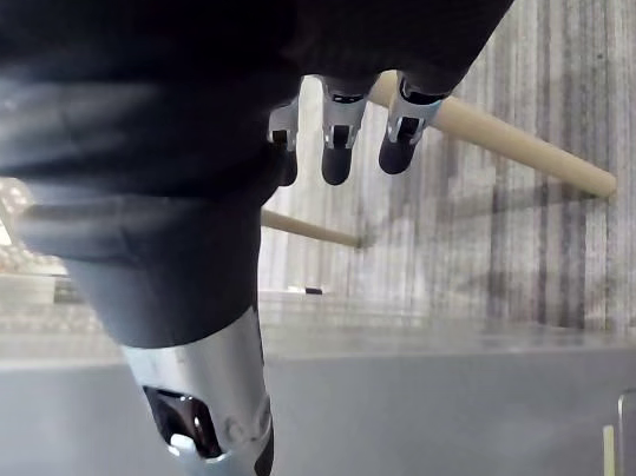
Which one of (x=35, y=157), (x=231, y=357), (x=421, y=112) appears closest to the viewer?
(x=35, y=157)

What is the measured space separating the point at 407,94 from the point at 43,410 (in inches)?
6.30

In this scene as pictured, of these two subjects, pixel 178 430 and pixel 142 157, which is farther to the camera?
pixel 178 430

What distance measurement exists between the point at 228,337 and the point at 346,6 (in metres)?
0.062

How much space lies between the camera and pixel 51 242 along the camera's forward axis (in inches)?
2.01

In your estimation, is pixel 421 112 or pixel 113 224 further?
pixel 421 112

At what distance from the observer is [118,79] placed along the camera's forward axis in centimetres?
4.2

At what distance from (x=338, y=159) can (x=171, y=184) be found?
14.5 centimetres

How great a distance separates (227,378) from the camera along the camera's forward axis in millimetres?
68

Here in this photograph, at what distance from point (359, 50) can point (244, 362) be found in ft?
0.224

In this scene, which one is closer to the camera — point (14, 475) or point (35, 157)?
point (35, 157)

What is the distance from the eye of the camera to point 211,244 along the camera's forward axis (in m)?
0.056

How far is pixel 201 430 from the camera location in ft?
0.222

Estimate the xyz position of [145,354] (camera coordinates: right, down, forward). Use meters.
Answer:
(-0.031, 0.021, 0.062)

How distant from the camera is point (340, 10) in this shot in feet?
0.207

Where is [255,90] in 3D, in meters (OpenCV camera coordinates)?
(-0.009, -0.022, 0.052)

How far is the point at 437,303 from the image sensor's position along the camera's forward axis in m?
0.588

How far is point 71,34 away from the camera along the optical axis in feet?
0.126

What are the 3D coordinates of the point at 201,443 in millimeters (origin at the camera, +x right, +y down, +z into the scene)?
(-23, 41, 69)

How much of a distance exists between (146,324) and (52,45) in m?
0.042

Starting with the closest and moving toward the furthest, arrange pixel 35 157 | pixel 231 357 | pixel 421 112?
pixel 35 157 → pixel 231 357 → pixel 421 112

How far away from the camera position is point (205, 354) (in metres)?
0.063
